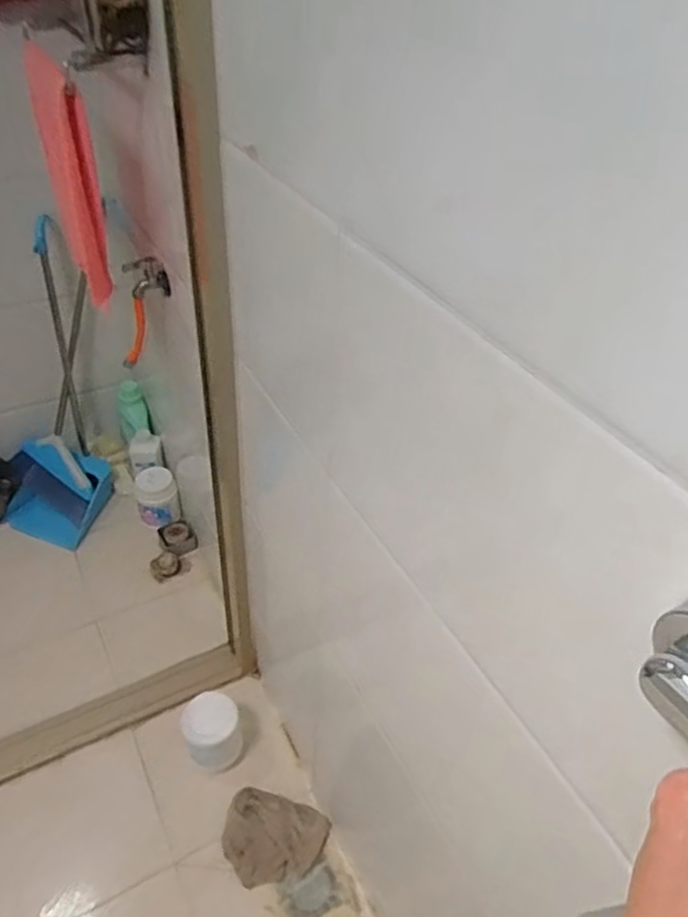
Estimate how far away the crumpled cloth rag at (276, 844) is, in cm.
122.2
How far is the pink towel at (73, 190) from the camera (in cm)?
108.0
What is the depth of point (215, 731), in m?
1.263
